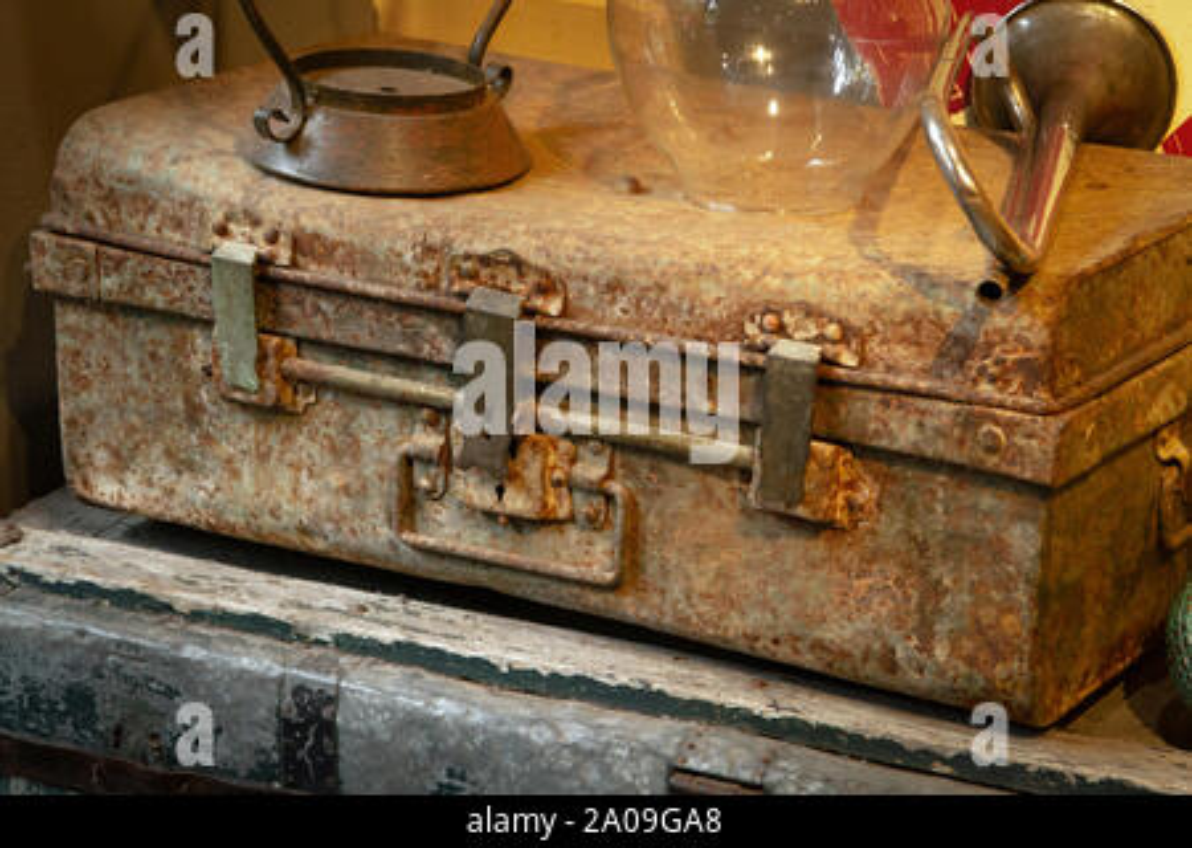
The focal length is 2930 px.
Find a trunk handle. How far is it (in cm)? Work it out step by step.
Location: (504, 557)
Edges: (398, 502), (631, 552)
Apparent size = sqrt((631 - 398)**2 + (552 - 502)**2) = 238 px
Real size ~ 13.5 cm
Distance = focal length * real size / apparent size = 2930 * 13.5 / 238 = 166.2 cm
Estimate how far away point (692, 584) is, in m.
1.64
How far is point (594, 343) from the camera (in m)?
1.62
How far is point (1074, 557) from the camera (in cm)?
156.9
